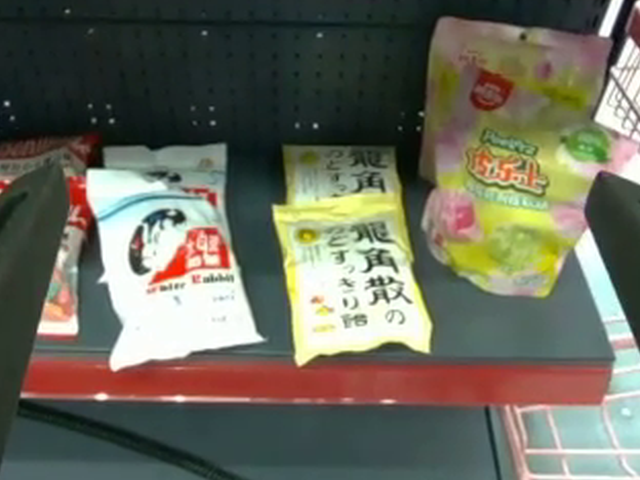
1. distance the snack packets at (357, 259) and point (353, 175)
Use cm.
11.7 cm
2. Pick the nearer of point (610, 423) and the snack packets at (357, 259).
The snack packets at (357, 259)
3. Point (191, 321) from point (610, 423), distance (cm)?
74.4 cm
